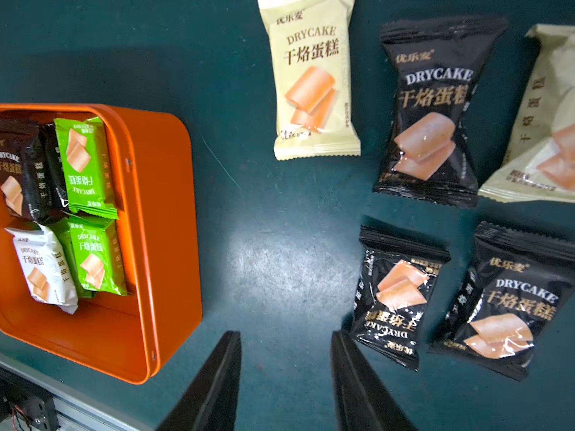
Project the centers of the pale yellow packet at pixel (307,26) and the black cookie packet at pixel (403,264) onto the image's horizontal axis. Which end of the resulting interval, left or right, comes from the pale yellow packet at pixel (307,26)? left
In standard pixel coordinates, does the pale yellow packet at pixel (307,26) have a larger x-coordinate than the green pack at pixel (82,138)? yes
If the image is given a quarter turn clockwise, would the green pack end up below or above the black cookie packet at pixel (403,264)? above
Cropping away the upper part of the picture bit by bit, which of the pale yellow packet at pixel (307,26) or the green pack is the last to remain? the green pack
